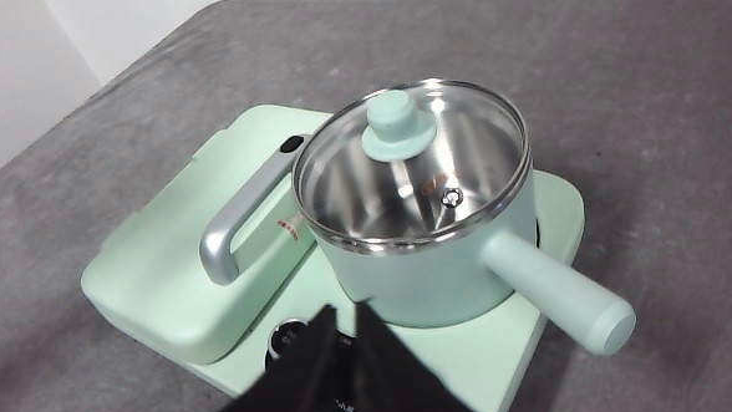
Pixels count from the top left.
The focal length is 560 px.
end effector lateral offset to the steamer at (x=433, y=264) ... right: 5 cm
jaw tip to the lid at (x=407, y=158) distance ... 24 cm
the steamer at (x=433, y=264) approach depth from fingertips ... 18 cm
